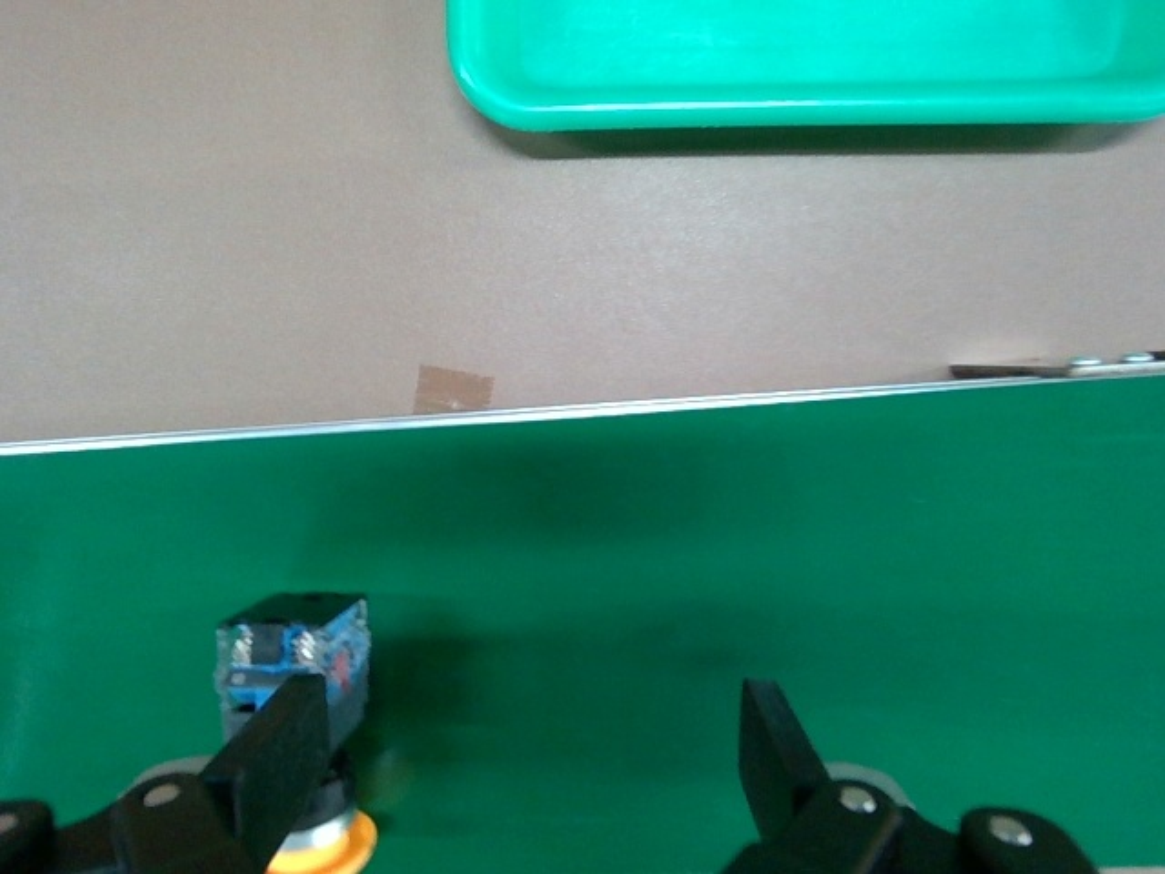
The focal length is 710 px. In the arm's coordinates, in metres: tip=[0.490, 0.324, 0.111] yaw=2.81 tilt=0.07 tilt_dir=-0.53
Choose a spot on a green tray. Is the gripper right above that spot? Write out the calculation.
Green tray: at (543, 64)
Where the gripper would land: (561, 621)
Error right in the image ≈ -0.010 m
Error up in the image ≈ 0.187 m
Image right, in the arm's axes = (cos(yaw), sin(yaw)) = (cos(2.81), sin(2.81)) = (-0.946, 0.326)
Image up, in the arm's axes = (-sin(yaw), cos(yaw)) = (-0.326, -0.946)
Move = error right × image right + error up × image up = -0.010 × (-0.946, 0.326) + 0.187 × (-0.326, -0.946) = (-0.052, -0.180) m
Target = tip + move = (0.490, 0.324) + (-0.052, -0.180) = (0.438, 0.144) m
Distance to move = √((-0.052)² + (-0.180)²) = 0.187 m
Lined up (within 0.02 m)? 0.187 ≥ 0.02, so no
